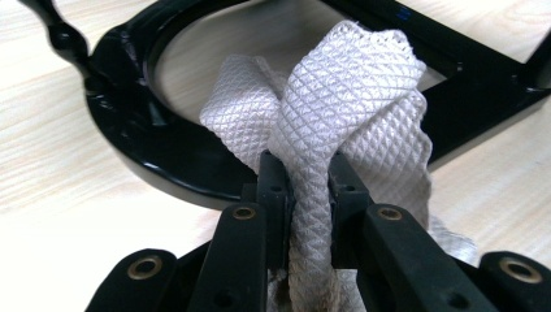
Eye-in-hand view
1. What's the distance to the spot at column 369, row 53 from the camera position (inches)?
About 3.7 in from the camera.
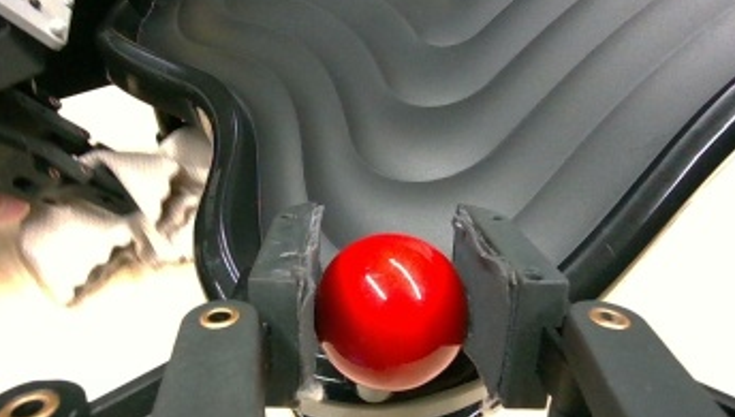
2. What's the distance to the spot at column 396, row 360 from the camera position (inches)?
About 3.3 in from the camera.
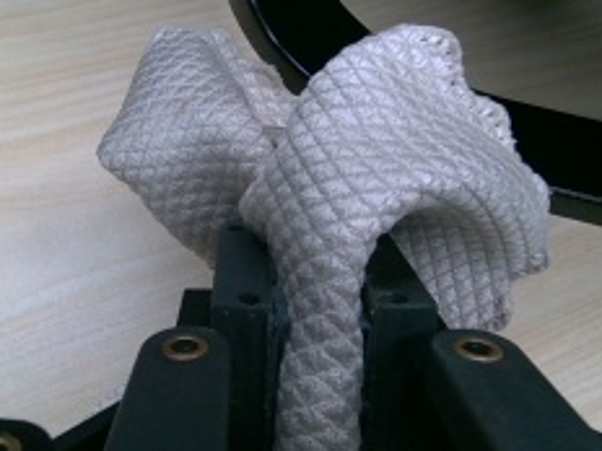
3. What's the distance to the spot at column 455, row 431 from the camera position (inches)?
About 2.6 in from the camera.
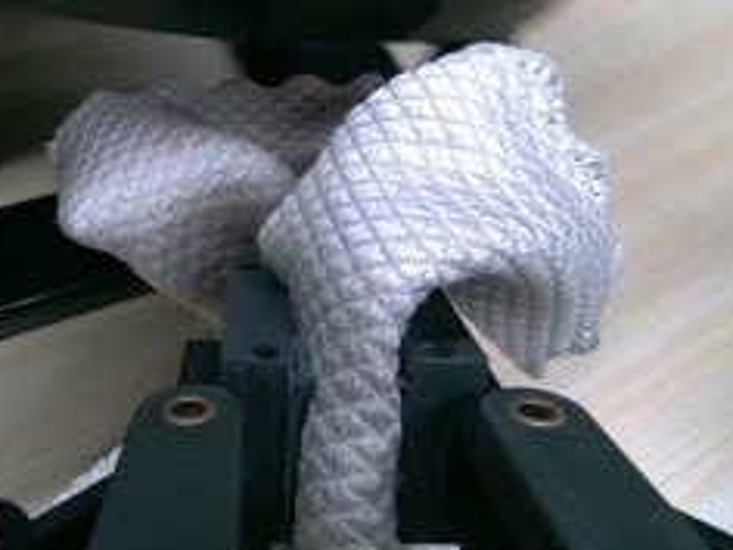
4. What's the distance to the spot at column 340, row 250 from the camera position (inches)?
About 3.4 in from the camera.
